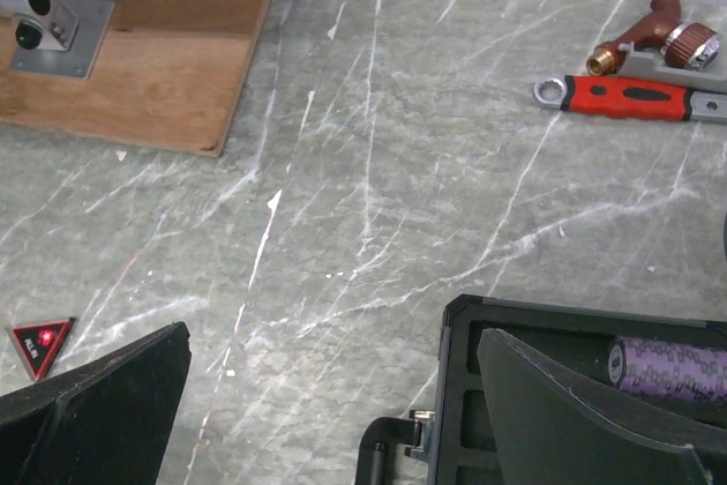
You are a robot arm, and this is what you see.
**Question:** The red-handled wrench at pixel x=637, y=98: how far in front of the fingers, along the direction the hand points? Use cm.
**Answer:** 32.2cm in the pointing direction.

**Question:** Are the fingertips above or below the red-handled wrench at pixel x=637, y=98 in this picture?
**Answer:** The fingertips appear below the red-handled wrench at pixel x=637, y=98 in the picture.

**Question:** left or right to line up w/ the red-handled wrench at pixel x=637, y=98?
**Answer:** Should be right.

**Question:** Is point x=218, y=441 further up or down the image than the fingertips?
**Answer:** Point x=218, y=441 is further down in the image.

